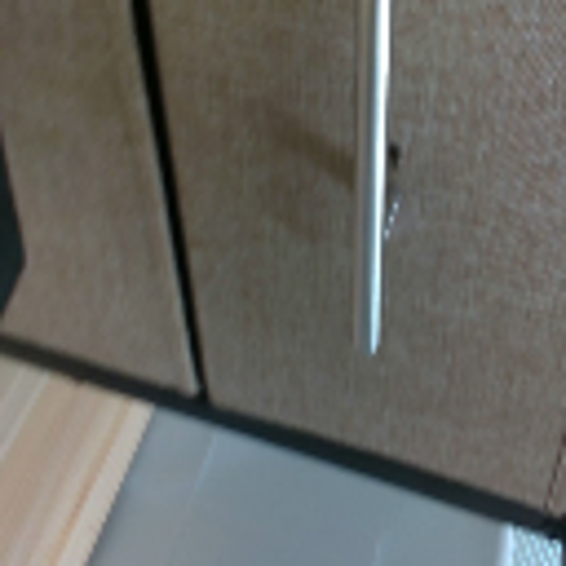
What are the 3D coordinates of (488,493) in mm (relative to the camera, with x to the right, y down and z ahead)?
(110, 85, 297)

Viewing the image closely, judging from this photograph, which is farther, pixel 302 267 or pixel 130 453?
pixel 130 453

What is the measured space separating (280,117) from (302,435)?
0.484 ft

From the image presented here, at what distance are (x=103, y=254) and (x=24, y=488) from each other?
306 millimetres

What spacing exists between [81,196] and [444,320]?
19.7 cm

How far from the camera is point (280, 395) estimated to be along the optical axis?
31.7cm

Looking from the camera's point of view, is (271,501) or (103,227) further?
(271,501)

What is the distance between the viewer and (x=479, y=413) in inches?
10.96

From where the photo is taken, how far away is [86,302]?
0.333 metres

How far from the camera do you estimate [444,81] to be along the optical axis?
21.8 cm

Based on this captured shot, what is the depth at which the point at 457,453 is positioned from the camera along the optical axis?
294mm

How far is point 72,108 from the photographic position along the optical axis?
0.277 metres

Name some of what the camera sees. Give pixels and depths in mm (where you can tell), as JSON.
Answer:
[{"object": "handle", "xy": [373, 179]}, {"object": "top drawer", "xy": [267, 201], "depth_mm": 266}]

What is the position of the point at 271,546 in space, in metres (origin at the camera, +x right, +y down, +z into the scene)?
(-0.013, 0.223, 0.618)

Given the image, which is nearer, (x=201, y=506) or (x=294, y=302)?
(x=294, y=302)

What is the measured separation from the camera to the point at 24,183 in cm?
30.8

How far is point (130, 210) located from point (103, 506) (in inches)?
17.50

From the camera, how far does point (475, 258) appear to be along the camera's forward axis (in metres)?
0.245
